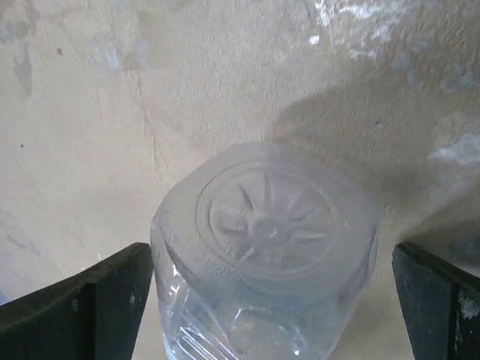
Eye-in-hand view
How far do I shift left or right to line up with the bottle at 264,225? [mm] Roughly is fine.
2mm left
